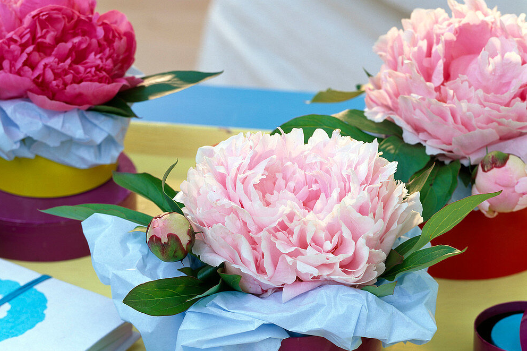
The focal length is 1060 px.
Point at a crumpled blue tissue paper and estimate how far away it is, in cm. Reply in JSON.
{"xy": [246, 318], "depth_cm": 58.0}
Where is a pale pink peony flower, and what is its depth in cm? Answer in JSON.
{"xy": [297, 210], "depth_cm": 56.8}
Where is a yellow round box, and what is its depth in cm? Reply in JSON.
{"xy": [39, 176], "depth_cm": 78.9}
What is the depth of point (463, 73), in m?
0.70
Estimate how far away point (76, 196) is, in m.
0.81
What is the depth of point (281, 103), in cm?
112.7
